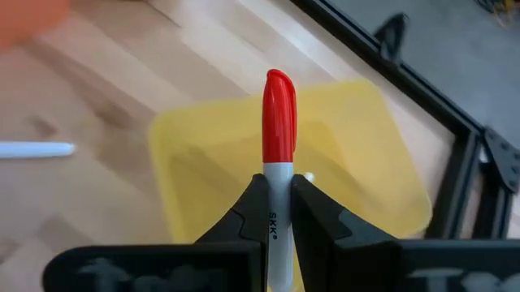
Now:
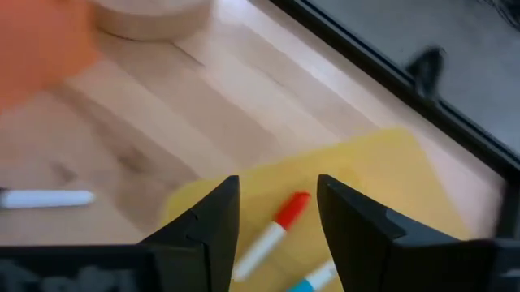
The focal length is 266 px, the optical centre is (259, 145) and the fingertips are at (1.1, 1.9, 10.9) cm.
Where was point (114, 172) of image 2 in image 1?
[95, 126]
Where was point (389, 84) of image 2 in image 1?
[357, 48]
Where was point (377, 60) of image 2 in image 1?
[347, 25]
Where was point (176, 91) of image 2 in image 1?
[153, 50]
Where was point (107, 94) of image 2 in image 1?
[83, 51]
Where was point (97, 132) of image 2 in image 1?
[74, 89]
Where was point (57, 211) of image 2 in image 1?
[40, 162]
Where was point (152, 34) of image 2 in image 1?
out of view
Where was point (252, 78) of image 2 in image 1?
[229, 40]
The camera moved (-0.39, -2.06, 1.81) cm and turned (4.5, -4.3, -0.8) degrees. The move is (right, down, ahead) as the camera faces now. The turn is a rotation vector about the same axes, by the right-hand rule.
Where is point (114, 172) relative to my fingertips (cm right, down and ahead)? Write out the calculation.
Same point in image 1: (95, 126)
Lens distortion: small
Corrected for the turn = (95, 126) rotated by (-4.5, 4.3, 0.8) degrees = (122, 145)
Parallax in y = 145 - 172 = -27 px
Pixels from centre = 145 - 145 = 0 px
Depth = (focal length · move down - pixels from centre · move ahead) / parallax = (266 · (-2.06) - 0 · 1.81) / (-27) = (-547.96 - 0) / (-27) = -547.96 / (-27) = 20.3 cm
Right of the camera = (x - centre x) · depth / focal length = (114 - 259) · 20.3 / 266 = -11.1 cm
Down from the camera = (y - centre y) · depth / focal length = (172 - 145) · 20.3 / 266 = 2.1 cm
Offset = (right, down, depth) - fingertips = (-11.1, 2.1, 20.3) - (1.1, 1.9, 10.9) = (-12.2, 0.2, 9.4) cm
Between the fingers? no
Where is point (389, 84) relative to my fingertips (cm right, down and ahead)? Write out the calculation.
Same point in image 1: (357, 48)
Lens distortion: small
Corrected for the turn = (357, 48) rotated by (-4.5, 4.3, 0.8) degrees = (379, 70)
Parallax in y = 70 - 84 = -14 px
Pixels from centre = 70 - 145 = -75 px
Depth = (focal length · move down - pixels from centre · move ahead) / parallax = (266 · (-2.06) - (-75) · 1.81) / (-14) = (-547.96 - (-135.75)) / (-14) = -412.21 / (-14) = 29.4 cm
Right of the camera = (x - centre x) · depth / focal length = (389 - 259) · 29.4 / 266 = 14.4 cm
Down from the camera = (y - centre y) · depth / focal length = (84 - 145) · 29.4 / 266 = -6.7 cm
Offset = (right, down, depth) - fingertips = (14.4, -6.7, 29.4) - (1.1, 1.9, 10.9) = (13.3, -8.6, 18.5) cm
Between the fingers? no
